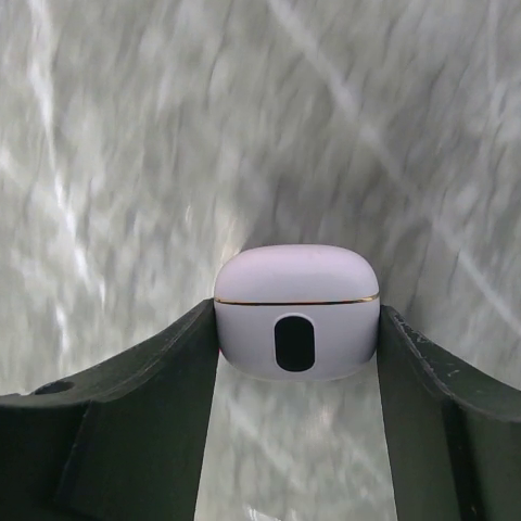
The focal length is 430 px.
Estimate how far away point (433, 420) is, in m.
0.075
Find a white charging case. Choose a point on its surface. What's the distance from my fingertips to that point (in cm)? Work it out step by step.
Where the fingertips would meet: at (301, 313), depth ≈ 14.9 cm
White charging case: at (296, 306), depth ≈ 12.7 cm
Forward = object depth - fingertip depth = 12.7 - 14.9 = -2.2 cm
Right of the fingertips ≈ -0.1 cm
Down from the fingertips ≈ -0.5 cm
Distance = √(forward² + right² + down²) = √((-2.2)² + (-0.1)² + (-0.5)²) = 2.3 cm
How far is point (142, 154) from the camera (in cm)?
14.4
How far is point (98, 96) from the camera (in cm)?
14.0
